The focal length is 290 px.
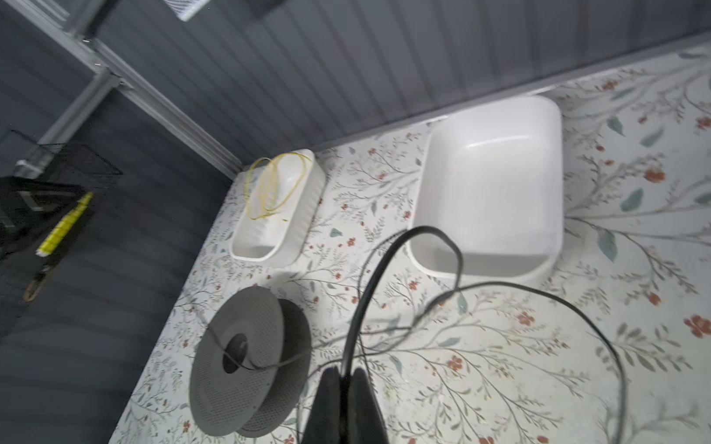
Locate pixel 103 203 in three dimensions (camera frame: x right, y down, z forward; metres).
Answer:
(-0.592, -0.041, 0.669)

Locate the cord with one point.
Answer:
(424, 229)

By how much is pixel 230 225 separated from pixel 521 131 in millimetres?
678

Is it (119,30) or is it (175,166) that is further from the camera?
(175,166)

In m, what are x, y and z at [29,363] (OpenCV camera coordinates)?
(-0.647, 0.262, 0.563)

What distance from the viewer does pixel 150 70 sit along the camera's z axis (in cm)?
68.7

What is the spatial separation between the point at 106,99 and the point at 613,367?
100.7 cm

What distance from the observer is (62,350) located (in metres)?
0.60

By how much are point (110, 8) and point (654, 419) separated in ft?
3.19

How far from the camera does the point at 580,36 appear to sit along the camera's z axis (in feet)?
1.40

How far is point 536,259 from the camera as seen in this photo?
0.35 metres

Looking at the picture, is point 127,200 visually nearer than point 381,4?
No

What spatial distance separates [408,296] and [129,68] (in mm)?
819

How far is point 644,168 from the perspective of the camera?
1.108 feet

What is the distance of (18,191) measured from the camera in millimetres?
331

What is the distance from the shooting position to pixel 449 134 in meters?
0.45

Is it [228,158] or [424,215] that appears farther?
[228,158]

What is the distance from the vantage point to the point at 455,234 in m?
0.42
